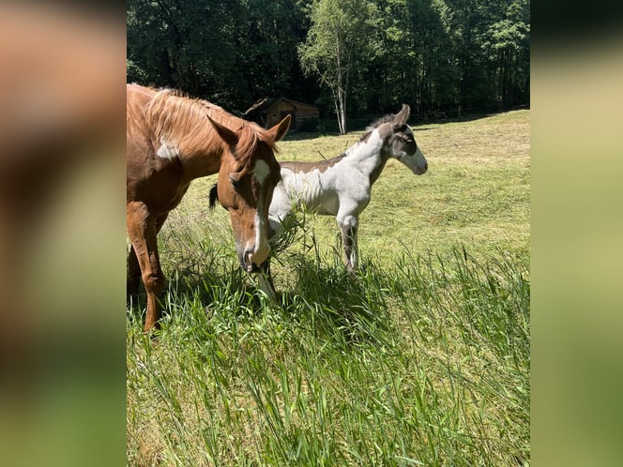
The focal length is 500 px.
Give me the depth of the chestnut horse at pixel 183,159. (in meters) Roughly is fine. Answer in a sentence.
The depth at the chestnut horse at pixel 183,159 is 2.9 m.

